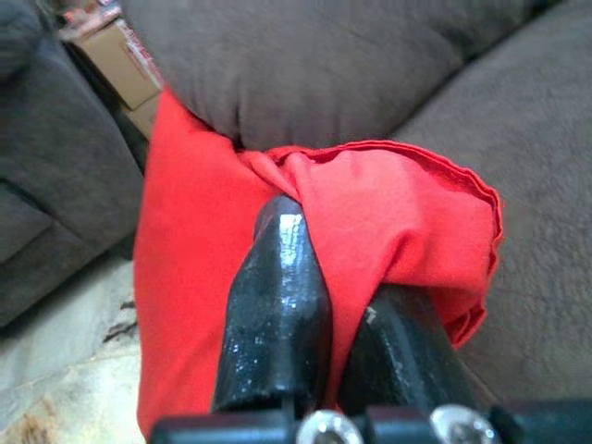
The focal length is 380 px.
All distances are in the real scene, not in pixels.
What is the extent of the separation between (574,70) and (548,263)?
4.83 inches

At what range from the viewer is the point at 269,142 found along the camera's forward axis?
24.3 centimetres

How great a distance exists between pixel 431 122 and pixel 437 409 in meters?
0.214

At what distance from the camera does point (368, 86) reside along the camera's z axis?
23.8cm

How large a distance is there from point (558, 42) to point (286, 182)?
0.794ft

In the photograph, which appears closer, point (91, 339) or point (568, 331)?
point (568, 331)

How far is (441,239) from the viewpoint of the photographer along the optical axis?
0.065 m

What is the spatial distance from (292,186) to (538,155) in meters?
0.167

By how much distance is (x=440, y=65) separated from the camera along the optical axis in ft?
0.829

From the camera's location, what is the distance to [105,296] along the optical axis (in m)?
0.953

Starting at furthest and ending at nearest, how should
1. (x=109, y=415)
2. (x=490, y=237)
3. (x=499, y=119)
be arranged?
(x=109, y=415) → (x=499, y=119) → (x=490, y=237)

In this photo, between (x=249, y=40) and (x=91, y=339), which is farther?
(x=91, y=339)

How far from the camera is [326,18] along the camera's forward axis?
22.5 cm

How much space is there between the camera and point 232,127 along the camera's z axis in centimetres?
24.3

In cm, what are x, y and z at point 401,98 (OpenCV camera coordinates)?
(7.3, -7.9, 24.9)

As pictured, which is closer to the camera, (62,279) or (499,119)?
(499,119)

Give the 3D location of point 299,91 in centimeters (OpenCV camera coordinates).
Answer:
(0.4, -7.7, 23.0)

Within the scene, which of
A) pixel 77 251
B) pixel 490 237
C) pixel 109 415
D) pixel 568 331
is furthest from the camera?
pixel 77 251

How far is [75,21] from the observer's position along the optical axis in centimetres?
96.6

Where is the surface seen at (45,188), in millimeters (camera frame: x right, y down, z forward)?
(-533, -61, 802)

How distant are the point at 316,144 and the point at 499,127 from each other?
0.107 meters

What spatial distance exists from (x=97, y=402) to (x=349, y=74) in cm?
84.3

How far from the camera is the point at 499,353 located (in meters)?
0.162
